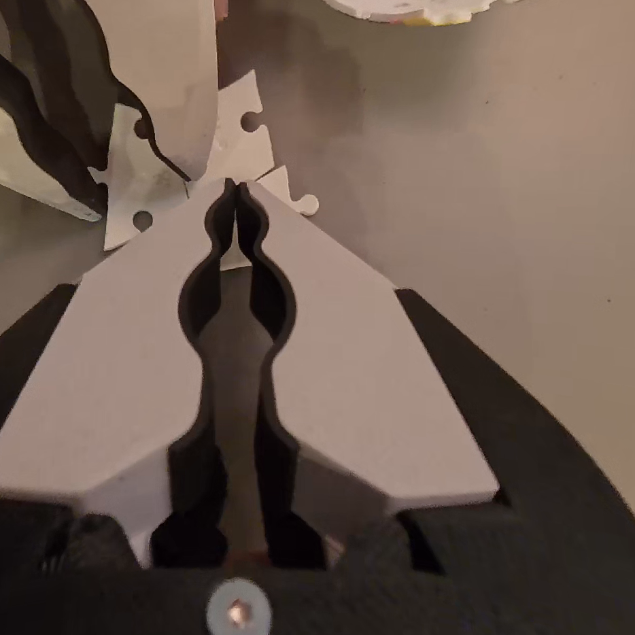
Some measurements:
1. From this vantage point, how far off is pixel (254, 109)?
Pixel (254, 109) sits 152 mm from the camera.
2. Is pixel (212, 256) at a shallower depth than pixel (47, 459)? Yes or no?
No.
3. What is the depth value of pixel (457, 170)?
Measured from the camera, pixel (457, 170) is 159 mm away.
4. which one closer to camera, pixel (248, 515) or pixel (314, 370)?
Depth-wise, of pixel (248, 515) and pixel (314, 370), the nearer is pixel (314, 370).
